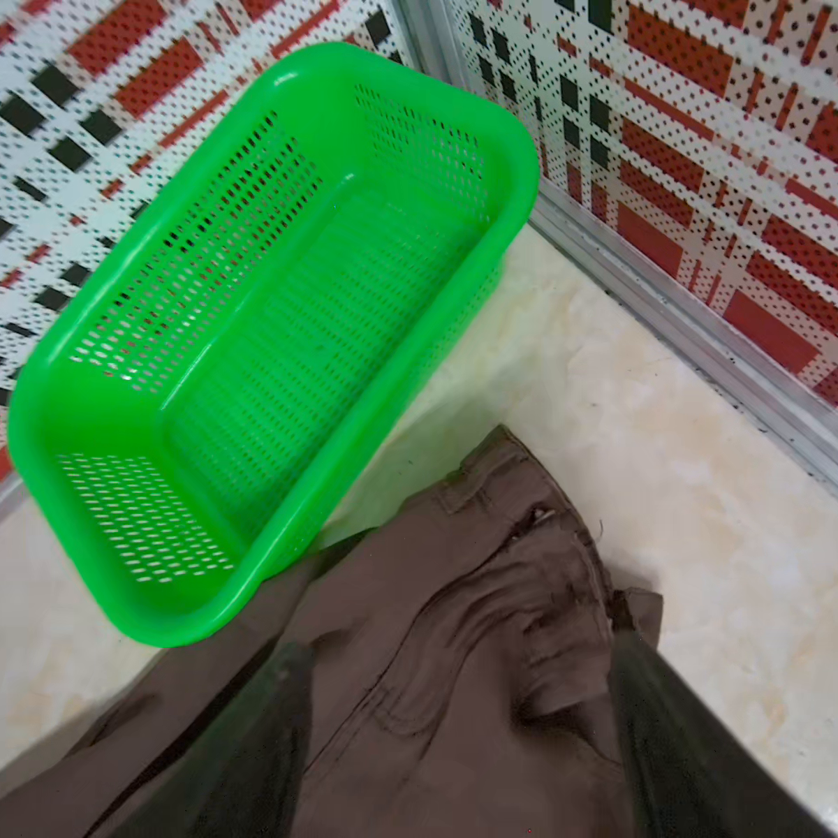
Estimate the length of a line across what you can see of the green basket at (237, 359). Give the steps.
Actual span ≈ 37.7 cm
Edge pixels: (80, 574), (435, 81)
Span in the image = sqrt((435 - 80)^2 + (574 - 81)^2) = 608 px
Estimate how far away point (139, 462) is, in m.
0.391
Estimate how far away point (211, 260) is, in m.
0.405
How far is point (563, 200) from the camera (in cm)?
43.7
